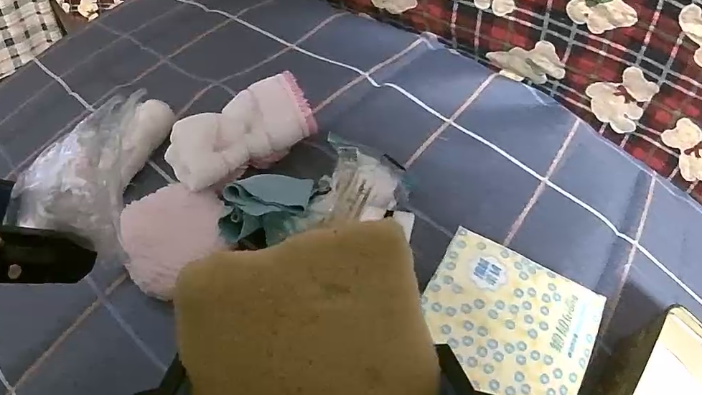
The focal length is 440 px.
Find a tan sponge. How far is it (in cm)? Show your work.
Pixel: (306, 341)
Opposite edges: (191, 383), (425, 326)
Apparent size = sqrt((425 - 191)^2 + (383 - 326)^2) = 241 px
Actual size: about 5.8 cm
Distance from the camera = focal length * actual size / apparent size = 440 * 5.8 / 241 = 10.6 cm
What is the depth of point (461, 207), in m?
0.293
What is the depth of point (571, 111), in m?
0.341
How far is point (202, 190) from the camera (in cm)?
27.3
